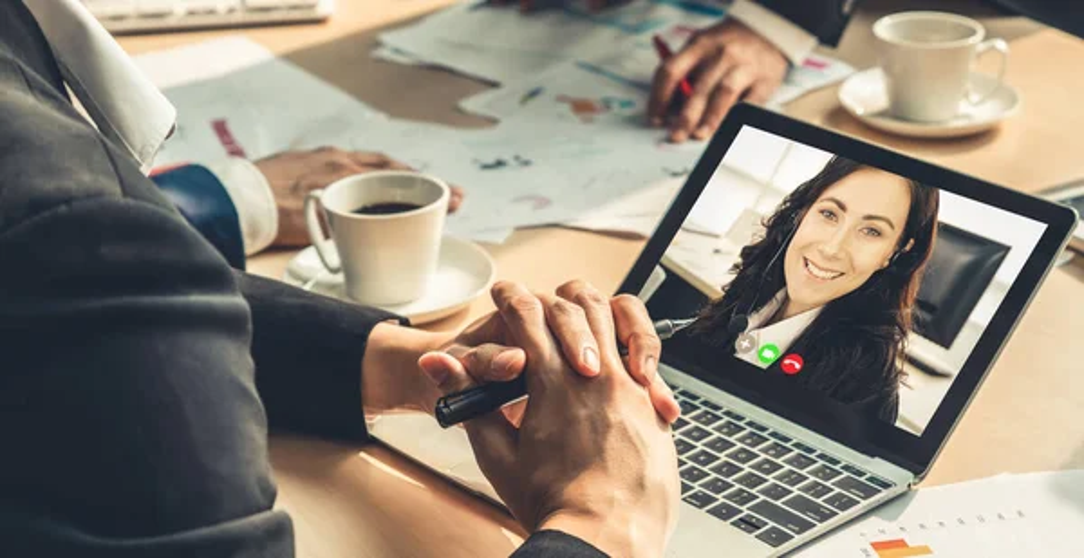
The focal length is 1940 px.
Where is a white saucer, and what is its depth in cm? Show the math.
Position in the image: (439, 295)
Opposite edges: (282, 279), (492, 280)
Apparent size = sqrt((492 - 282)**2 + (280 - 279)**2) = 210 px
True size ~ 13.7 cm
Distance = focal length * true size / apparent size = 1940 * 13.7 / 210 = 126.6 cm
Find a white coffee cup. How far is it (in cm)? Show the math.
Position in the image: (382, 235)
Opposite edges: (327, 186), (429, 279)
Apparent size = sqrt((429 - 327)**2 + (279 - 186)**2) = 138 px
True size ~ 8.6 cm
Distance = focal length * true size / apparent size = 1940 * 8.6 / 138 = 120.9 cm
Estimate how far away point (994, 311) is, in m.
1.055
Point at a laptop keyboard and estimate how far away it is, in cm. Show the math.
Position in the image: (761, 474)
Opposite edges: (674, 439), (850, 508)
Apparent size = sqrt((850 - 674)**2 + (508 - 439)**2) = 189 px
True size ~ 10.1 cm
Distance = focal length * true size / apparent size = 1940 * 10.1 / 189 = 103.7 cm
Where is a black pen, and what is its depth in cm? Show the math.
Position in the image: (513, 389)
Opposite edges: (438, 416), (694, 318)
Apparent size = sqrt((694 - 438)**2 + (416 - 318)**2) = 274 px
True size ~ 14.7 cm
Distance = focal length * true size / apparent size = 1940 * 14.7 / 274 = 104.1 cm
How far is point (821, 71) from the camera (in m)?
1.615
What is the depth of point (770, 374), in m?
1.091
